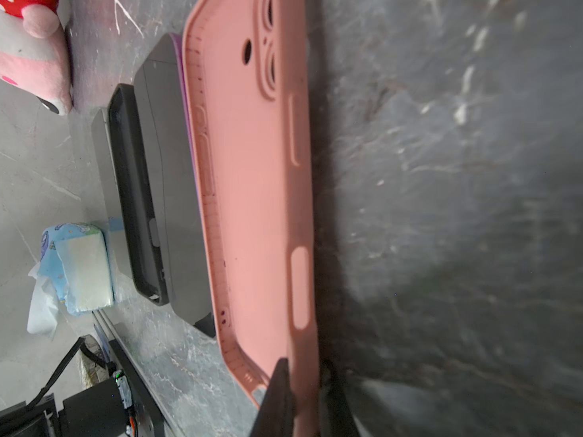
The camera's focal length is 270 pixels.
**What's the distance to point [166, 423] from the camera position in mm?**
279 millimetres

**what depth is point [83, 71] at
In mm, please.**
322 millimetres

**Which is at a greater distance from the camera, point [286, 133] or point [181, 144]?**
point [181, 144]

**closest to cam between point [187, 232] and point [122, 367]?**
point [187, 232]

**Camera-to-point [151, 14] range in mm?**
162 millimetres

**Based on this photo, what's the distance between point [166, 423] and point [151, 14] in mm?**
331 millimetres

